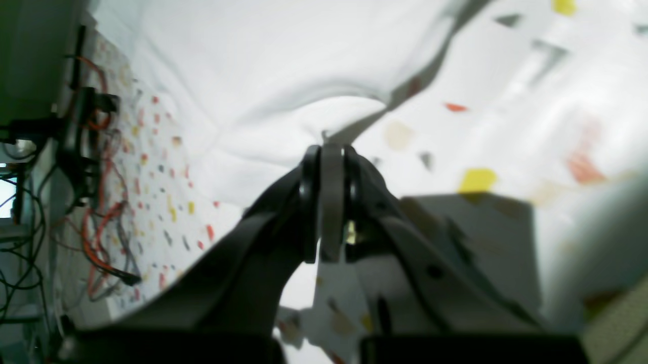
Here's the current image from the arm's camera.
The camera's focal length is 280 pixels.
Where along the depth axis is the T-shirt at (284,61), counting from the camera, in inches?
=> 5.8 inches
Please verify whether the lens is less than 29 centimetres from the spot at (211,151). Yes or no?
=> yes
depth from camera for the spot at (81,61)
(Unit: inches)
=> 18.2 inches
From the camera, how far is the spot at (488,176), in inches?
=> 3.3 inches
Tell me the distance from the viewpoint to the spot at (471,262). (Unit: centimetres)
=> 8.8 centimetres
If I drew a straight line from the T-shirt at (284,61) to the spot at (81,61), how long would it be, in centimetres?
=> 52.9 centimetres
